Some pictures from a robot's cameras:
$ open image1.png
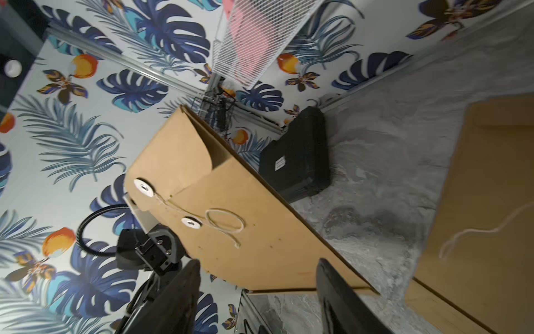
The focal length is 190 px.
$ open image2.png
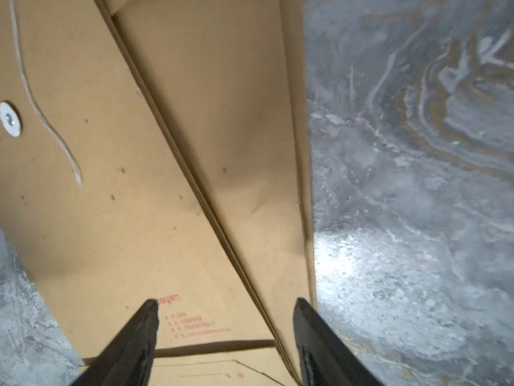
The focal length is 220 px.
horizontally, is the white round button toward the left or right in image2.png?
left
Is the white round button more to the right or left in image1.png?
left
